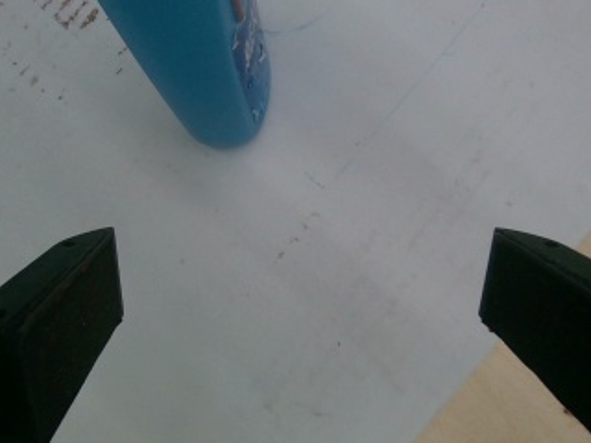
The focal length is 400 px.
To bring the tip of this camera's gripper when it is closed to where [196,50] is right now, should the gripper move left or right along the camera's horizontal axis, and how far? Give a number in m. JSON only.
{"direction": "left", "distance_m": 0.035}

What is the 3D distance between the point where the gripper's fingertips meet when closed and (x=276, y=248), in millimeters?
116

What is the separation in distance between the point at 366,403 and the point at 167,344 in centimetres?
11.3

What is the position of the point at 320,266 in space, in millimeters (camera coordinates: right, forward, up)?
(13, 226, -25)

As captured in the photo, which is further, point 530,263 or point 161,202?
point 161,202

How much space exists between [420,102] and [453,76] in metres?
0.025

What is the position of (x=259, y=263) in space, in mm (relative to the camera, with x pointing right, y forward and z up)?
(-21, 227, -24)

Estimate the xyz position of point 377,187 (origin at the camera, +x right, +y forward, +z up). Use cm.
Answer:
(4.6, 23.2, 1.9)

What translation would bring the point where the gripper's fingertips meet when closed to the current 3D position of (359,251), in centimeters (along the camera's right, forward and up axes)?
(3.6, 11.4, -1.1)

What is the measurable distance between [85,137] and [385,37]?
19.3 cm

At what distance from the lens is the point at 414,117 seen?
23.8cm

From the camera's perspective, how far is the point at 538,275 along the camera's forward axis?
0.081 metres

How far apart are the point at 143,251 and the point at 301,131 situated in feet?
0.383

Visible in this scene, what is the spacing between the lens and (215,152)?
0.236 metres

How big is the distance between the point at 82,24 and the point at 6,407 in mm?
266

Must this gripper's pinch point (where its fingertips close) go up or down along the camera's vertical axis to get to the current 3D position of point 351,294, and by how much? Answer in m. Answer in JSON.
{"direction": "down", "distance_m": 0.034}

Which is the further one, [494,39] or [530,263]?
[494,39]

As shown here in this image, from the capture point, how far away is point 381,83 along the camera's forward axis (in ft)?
0.791

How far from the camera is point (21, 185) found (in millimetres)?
235

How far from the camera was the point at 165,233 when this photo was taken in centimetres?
23.0

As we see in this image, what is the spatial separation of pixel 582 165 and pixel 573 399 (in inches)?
7.92

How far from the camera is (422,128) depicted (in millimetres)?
237

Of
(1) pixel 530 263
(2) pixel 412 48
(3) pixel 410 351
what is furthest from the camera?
(2) pixel 412 48

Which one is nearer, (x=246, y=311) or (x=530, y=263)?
(x=530, y=263)

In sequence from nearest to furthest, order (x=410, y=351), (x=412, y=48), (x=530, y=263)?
(x=530, y=263)
(x=410, y=351)
(x=412, y=48)

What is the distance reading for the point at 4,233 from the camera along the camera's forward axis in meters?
0.230

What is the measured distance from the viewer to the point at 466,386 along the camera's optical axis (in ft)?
0.731
